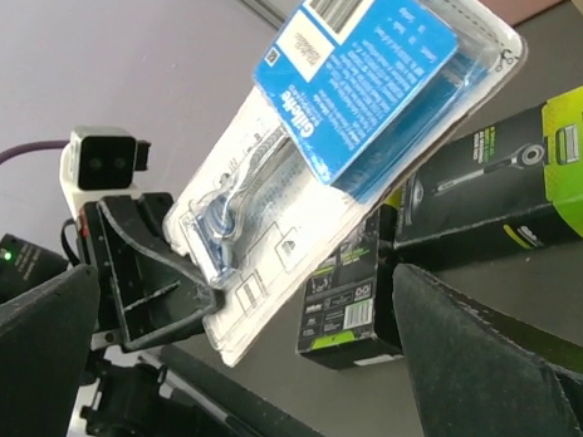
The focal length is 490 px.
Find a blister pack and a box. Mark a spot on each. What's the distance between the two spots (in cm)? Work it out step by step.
Blister pack: at (387, 55), depth ≈ 17.8 cm
Box: at (554, 175), depth ≈ 34.3 cm
Gap in the image plane ≈ 16.5 cm
Depth gap = 34.3 − 17.8 = 16.5 cm
Distance = √(gap in the image plane² + depth gap²) = √(16.5² + 16.5²) = 23.3 cm
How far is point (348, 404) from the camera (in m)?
0.461
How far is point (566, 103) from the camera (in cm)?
36.5
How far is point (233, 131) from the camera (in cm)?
26.7
